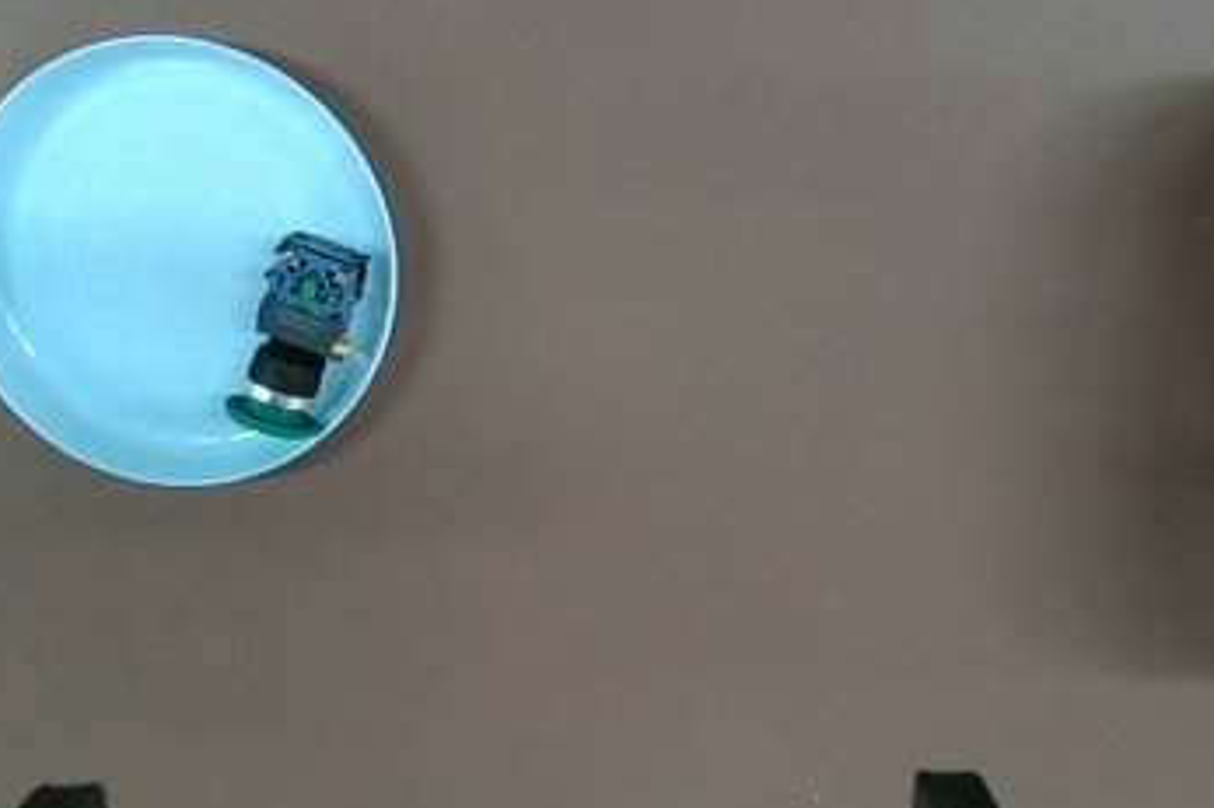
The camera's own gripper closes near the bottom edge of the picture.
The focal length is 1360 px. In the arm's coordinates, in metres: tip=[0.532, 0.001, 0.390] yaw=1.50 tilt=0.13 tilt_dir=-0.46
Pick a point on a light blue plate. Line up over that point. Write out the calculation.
Light blue plate: pixel (124, 201)
Spot straight below the gripper: (626, 241)
Offset right in the picture ≈ -0.207 m
Offset up in the picture ≈ 0.019 m
Picture right, in the arm's axes = (cos(yaw), sin(yaw)) = (cos(1.50), sin(1.50)) = (0.071, 0.997)
Picture up, in the arm's axes = (-sin(yaw), cos(yaw)) = (-0.997, 0.071)
Move = offset right × picture right + offset up × picture up = -0.207 × (0.071, 0.997) + 0.019 × (-0.997, 0.071) = (-0.034, -0.205) m
Goal = tip + move = (0.532, 0.001) + (-0.034, -0.205) = (0.498, -0.204) m
Distance to move = √((-0.034)² + (-0.205)²) = 0.208 m
Lined up already (within 0.02 m)? 0.208 ≥ 0.02, so no
